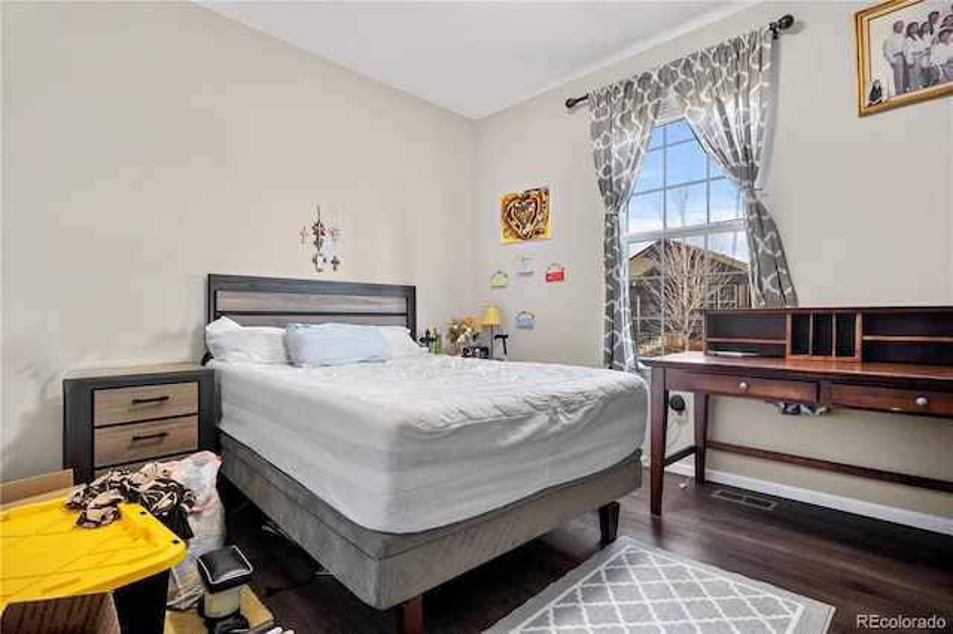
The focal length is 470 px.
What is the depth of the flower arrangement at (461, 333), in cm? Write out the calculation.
Opposite edges: (447, 331), (479, 331)
Actual size ≈ 28.2 cm
Apparent size = 479 - 447 = 32 px
Depth = focal length · actual size / apparent size = 470 · 28.2 / 32 = 414.2 cm
